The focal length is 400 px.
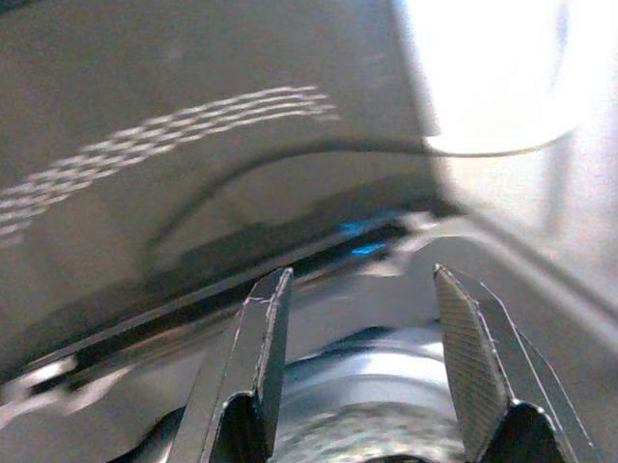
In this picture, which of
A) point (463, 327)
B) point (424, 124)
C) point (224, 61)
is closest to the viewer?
point (463, 327)

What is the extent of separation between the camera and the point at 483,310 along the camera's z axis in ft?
0.270

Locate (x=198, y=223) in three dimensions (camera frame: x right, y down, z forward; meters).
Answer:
(-0.093, -0.007, 0.327)

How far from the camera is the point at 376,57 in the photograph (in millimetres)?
309

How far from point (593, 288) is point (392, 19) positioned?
23.8 cm

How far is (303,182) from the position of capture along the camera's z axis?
0.341m

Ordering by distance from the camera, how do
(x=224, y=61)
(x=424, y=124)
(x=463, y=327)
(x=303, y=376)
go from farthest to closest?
(x=303, y=376), (x=424, y=124), (x=224, y=61), (x=463, y=327)

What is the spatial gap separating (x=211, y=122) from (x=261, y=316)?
24.5 centimetres

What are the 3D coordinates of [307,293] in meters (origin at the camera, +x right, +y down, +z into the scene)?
(-0.003, 0.054, 0.347)

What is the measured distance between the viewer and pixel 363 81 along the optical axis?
315 millimetres

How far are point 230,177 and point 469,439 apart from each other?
27.2cm

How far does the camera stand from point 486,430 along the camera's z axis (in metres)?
0.073

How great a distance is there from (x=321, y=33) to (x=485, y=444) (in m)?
0.288

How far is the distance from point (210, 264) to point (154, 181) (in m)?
0.086

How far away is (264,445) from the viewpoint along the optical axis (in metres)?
0.075

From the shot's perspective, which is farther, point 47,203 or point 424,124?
point 424,124

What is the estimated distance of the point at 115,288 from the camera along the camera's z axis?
12.83 inches

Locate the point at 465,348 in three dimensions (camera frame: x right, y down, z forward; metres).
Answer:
(0.033, 0.025, 0.084)

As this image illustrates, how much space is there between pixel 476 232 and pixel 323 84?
0.581 ft

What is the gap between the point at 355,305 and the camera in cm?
36.5

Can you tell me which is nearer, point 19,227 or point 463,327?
point 463,327

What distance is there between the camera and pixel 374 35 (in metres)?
0.301

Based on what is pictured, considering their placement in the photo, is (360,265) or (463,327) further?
(360,265)
